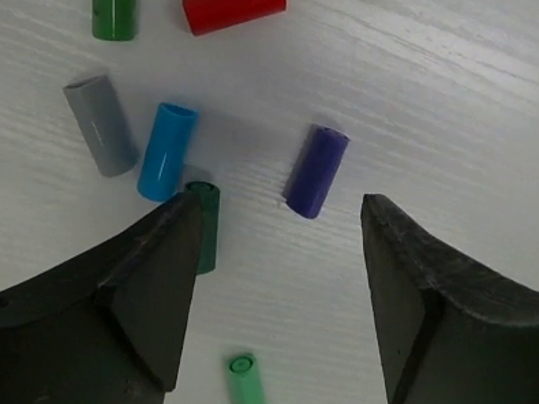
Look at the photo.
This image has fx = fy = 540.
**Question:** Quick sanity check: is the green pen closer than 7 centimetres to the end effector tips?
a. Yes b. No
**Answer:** b. No

